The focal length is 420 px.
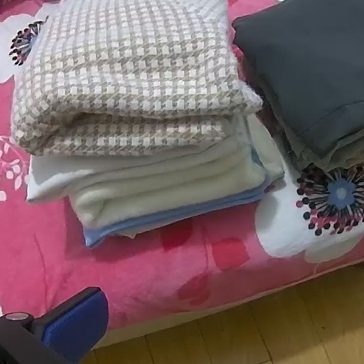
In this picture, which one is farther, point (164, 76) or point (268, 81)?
point (268, 81)

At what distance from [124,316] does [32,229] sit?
0.175m

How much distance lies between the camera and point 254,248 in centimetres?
55.6

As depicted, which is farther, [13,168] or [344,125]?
[13,168]

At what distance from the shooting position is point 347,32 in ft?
1.649

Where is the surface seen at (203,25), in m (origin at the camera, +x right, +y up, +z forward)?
(0.020, 0.163, 0.431)

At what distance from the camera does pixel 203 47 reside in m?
0.408

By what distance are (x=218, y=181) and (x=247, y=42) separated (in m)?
0.201

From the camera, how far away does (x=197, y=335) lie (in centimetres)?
95.8

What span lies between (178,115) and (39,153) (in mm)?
145

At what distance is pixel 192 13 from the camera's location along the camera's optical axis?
0.456 meters

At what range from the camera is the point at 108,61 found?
15.98 inches

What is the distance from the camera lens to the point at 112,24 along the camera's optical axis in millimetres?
452

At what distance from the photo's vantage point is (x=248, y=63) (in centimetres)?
59.4

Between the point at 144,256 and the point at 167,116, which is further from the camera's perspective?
the point at 144,256

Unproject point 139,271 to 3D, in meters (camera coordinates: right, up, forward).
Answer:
(-0.055, -0.112, 0.536)

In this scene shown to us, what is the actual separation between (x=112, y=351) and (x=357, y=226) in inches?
25.71
